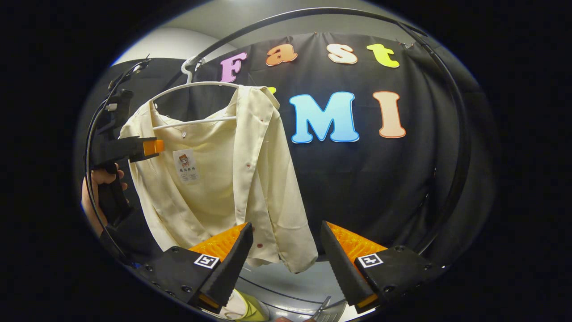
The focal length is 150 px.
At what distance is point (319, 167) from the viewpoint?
29.32 inches

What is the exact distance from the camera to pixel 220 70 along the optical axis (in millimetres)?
783

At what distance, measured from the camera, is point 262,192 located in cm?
29.4

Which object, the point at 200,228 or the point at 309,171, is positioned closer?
the point at 200,228

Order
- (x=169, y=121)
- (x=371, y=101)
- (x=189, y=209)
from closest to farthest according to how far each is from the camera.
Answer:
(x=169, y=121) → (x=189, y=209) → (x=371, y=101)

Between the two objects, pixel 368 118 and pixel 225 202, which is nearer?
pixel 225 202

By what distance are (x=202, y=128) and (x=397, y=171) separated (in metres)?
0.883

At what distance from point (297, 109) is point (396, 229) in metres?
1.135

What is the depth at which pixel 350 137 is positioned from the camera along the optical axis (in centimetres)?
66.4

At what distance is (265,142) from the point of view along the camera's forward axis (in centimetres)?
28.1

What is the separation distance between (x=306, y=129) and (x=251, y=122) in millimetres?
513

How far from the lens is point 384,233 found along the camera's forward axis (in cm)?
73.0

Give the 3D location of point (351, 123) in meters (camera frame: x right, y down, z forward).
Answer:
(0.331, -0.239, 0.646)

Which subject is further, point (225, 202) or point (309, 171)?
point (309, 171)

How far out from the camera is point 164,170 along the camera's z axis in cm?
23.7

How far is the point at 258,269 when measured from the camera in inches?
36.18

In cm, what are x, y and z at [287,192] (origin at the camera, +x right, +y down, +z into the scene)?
(0.1, 7.1, 31.9)

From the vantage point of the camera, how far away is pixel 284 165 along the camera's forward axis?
0.308 metres

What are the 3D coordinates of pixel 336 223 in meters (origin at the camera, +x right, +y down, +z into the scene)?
(0.316, 0.425, 0.798)

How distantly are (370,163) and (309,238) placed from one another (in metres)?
0.546

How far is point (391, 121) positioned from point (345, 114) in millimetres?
266

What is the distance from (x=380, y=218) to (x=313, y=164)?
2.033ft

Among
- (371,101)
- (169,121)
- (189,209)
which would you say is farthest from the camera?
(371,101)
